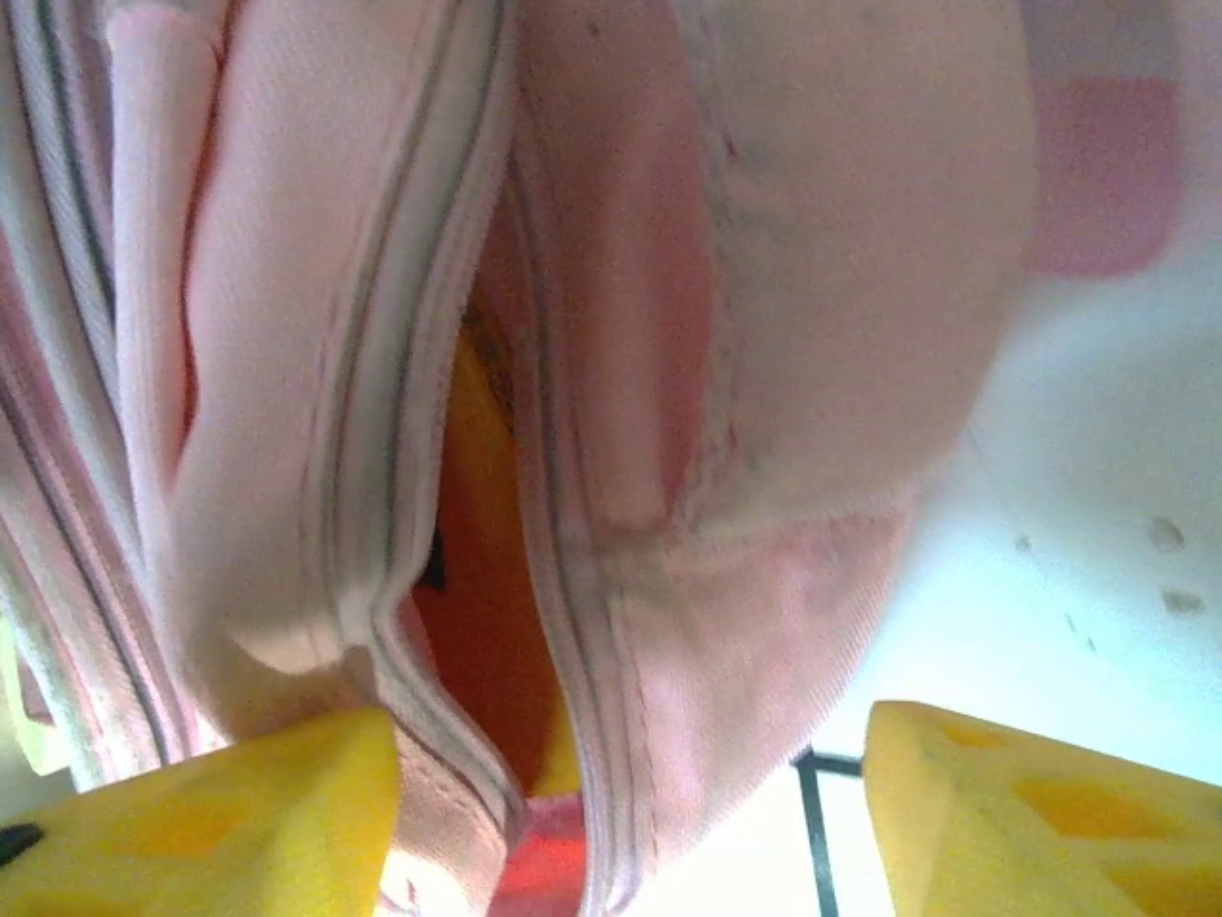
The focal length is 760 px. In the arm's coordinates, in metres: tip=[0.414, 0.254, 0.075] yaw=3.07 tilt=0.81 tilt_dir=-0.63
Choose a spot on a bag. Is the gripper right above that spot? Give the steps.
Bag: at (736, 224)
Going straight down, the gripper lands at: (750, 681)
Offset right in the image ≈ 0.006 m
Offset up in the image ≈ 0.065 m
Image right, in the arm's axes = (cos(yaw), sin(yaw)) = (cos(3.07), sin(3.07)) = (-0.997, 0.072)
Image up, in the arm's axes = (-sin(yaw), cos(yaw)) = (-0.072, -0.997)
Move = offset right × image right + offset up × image up = 0.006 × (-0.997, 0.072) + 0.065 × (-0.072, -0.997) = (-0.011, -0.064) m
New position = tip + move = (0.414, 0.254) + (-0.011, -0.064) = (0.403, 0.190) m
Length of the move = √((-0.011)² + (-0.064)²) = 0.065 m
Lined up (within 0.02 m)? 0.065 ≥ 0.02, so no
